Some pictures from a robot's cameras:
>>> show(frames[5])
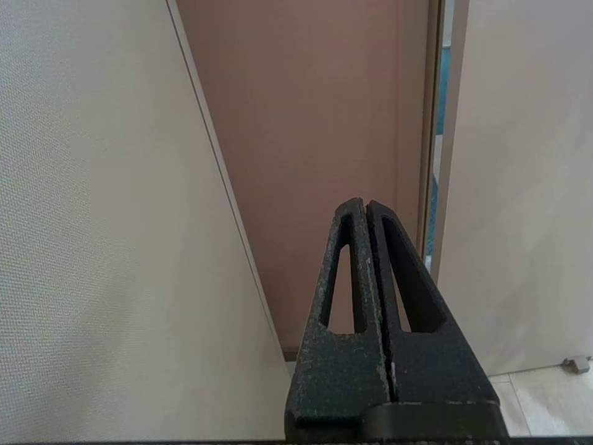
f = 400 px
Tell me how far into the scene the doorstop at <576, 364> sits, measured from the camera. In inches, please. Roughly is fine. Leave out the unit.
32
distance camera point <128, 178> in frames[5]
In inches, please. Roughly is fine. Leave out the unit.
13
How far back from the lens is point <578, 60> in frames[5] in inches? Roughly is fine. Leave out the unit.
17
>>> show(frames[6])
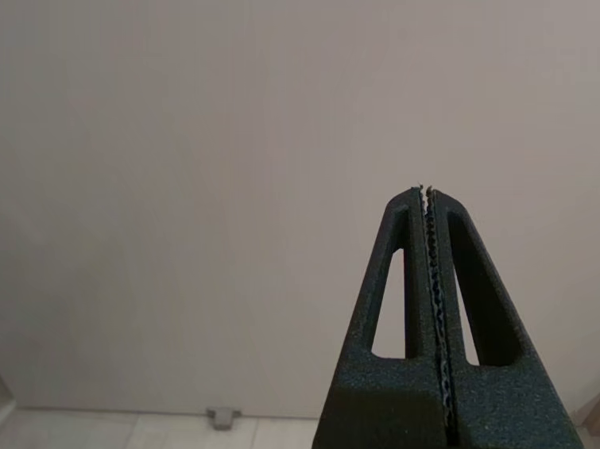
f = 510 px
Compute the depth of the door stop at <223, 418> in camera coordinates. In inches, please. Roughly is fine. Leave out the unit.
34
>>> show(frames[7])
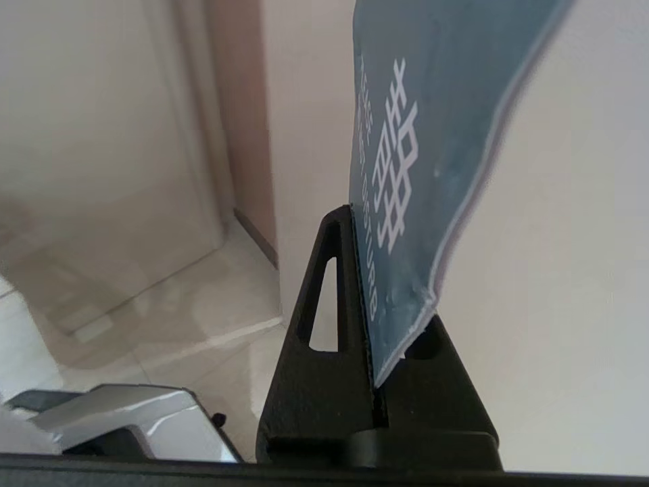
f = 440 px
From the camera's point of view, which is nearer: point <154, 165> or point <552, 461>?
point <552, 461>
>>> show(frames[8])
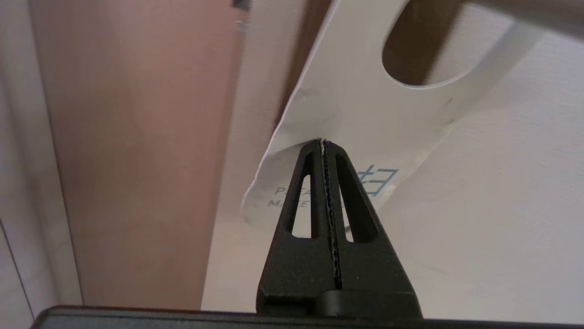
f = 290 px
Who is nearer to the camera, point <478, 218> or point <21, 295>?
point <478, 218>
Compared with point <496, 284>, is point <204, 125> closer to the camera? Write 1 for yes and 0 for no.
0
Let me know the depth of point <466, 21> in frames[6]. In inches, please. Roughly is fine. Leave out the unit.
17
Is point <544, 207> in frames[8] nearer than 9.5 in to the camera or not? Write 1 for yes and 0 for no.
1
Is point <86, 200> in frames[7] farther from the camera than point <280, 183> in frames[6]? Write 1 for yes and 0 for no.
1
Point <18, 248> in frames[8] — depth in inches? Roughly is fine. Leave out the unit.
18
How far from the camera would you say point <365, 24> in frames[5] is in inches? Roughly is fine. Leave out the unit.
20
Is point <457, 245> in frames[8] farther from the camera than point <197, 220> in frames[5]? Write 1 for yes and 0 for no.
0
